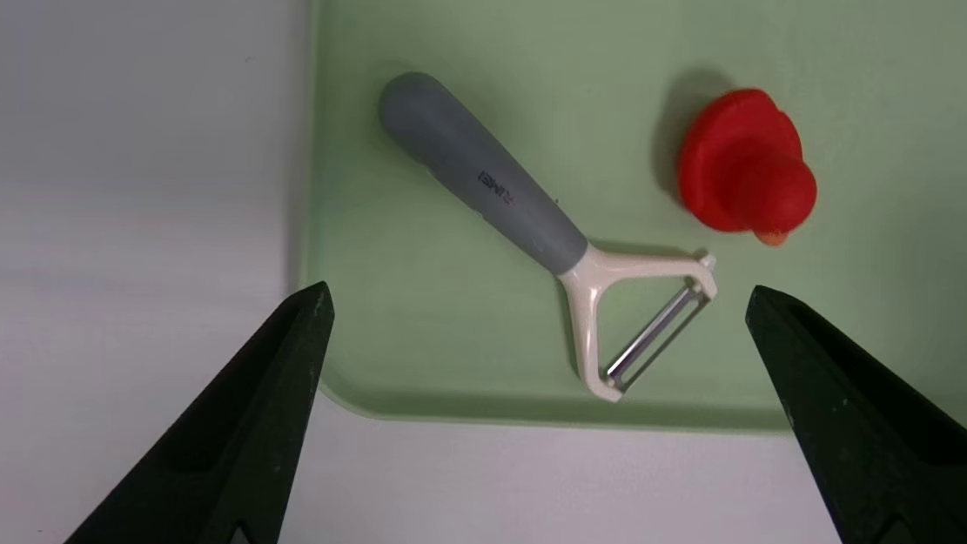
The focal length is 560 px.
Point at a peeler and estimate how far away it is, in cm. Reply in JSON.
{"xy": [428, 120], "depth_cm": 17.1}
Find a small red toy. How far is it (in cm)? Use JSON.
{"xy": [745, 177], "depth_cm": 18.6}
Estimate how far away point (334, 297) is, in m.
0.20
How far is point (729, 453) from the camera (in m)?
0.26
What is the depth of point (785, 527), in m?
0.28
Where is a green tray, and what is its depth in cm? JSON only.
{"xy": [908, 81], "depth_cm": 21.6}
